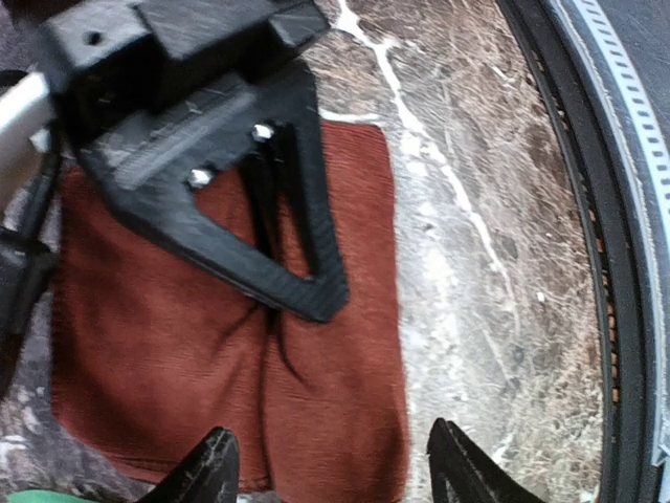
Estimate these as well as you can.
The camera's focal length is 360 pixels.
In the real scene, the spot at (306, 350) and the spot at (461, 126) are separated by 5.4 inches, point to point.
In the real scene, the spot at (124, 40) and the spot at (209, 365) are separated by 4.7 inches, point to point.
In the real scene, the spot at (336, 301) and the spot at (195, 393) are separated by 2.8 inches, point to point.
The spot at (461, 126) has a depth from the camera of 6.8 inches.
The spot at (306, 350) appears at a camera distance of 4.6 inches.
